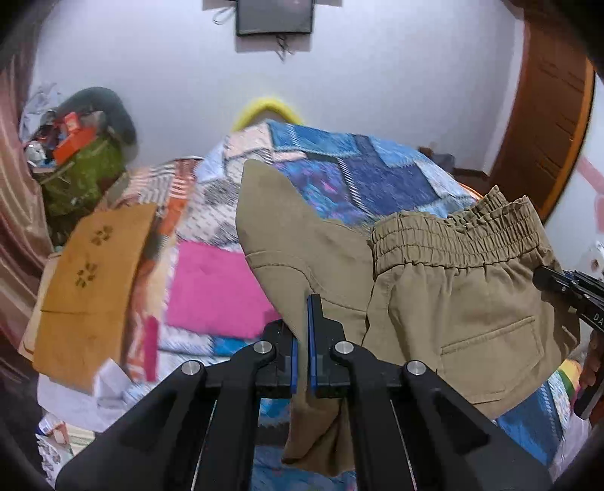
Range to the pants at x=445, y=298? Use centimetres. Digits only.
14
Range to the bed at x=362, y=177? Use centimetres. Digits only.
57
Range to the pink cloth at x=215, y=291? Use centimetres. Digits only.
35
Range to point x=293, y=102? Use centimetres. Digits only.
119
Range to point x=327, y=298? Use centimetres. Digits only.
13
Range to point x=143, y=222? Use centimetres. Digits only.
50
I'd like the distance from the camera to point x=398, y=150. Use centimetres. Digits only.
60
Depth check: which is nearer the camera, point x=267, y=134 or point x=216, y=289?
point x=216, y=289
